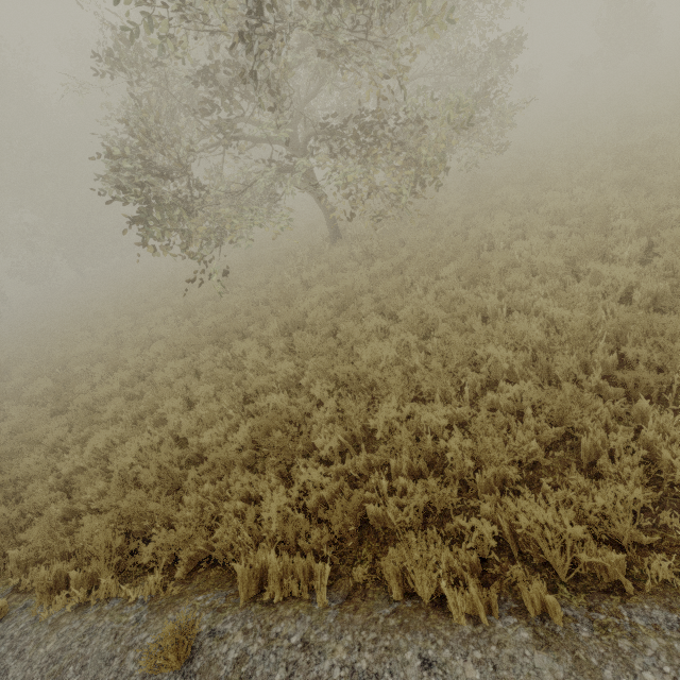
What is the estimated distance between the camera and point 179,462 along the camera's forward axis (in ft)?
19.8

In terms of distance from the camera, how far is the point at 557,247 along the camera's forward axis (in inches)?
270

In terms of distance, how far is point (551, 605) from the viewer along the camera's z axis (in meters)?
2.56

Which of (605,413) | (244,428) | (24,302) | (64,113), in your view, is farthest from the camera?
(24,302)

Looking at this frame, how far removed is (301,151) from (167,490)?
34.4 ft

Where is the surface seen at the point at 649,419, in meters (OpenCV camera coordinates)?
(3.42, 0.87, 3.76)

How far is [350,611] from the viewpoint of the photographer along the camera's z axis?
3051 mm

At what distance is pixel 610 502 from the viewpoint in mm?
2988

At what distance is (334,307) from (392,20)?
9.04 metres

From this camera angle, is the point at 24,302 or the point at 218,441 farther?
the point at 24,302

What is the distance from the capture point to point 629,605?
259 centimetres

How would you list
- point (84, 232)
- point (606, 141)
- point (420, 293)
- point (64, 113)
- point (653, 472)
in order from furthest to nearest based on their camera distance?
1. point (64, 113)
2. point (84, 232)
3. point (606, 141)
4. point (420, 293)
5. point (653, 472)

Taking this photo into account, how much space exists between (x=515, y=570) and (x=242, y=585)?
267 centimetres

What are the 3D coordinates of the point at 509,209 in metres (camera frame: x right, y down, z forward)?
(4.93, -3.78, 9.88)

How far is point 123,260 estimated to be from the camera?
34688 mm

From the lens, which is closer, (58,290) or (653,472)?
(653,472)

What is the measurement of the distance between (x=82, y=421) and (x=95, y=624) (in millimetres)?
6290

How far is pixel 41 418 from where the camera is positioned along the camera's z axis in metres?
8.84

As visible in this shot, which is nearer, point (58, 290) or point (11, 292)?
point (58, 290)

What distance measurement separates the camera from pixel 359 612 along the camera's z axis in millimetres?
3023

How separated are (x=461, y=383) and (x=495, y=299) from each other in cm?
207

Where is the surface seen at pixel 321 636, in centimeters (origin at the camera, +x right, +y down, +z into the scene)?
(-16, 251, 288)
